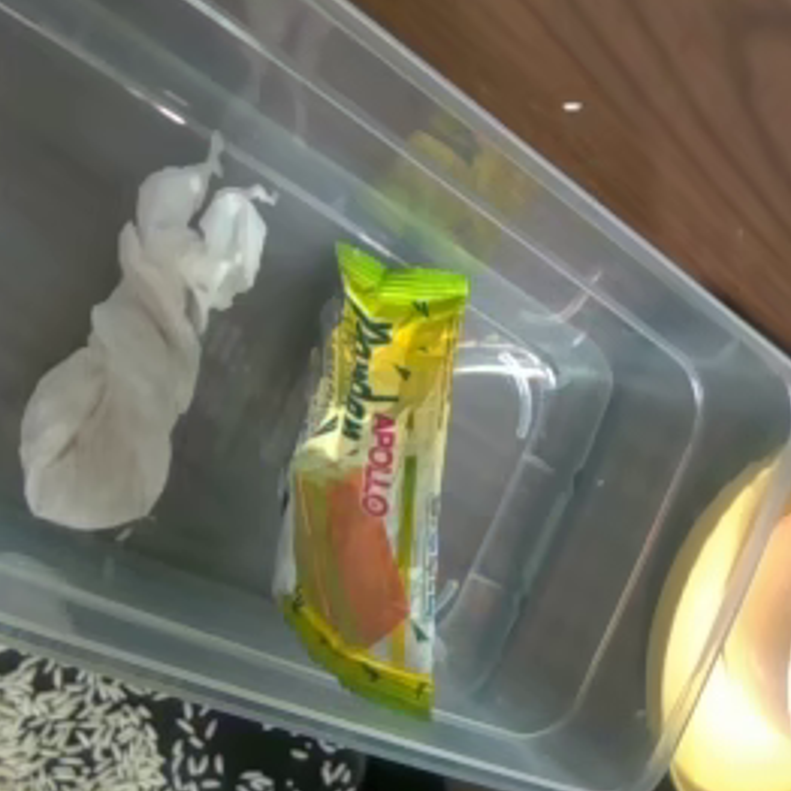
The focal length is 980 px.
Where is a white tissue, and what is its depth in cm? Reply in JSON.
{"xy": [113, 393], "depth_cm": 24.7}
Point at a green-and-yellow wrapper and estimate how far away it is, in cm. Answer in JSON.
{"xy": [366, 466], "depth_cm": 26.1}
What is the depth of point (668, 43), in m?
0.355
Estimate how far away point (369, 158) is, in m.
0.287
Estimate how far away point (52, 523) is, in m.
0.244
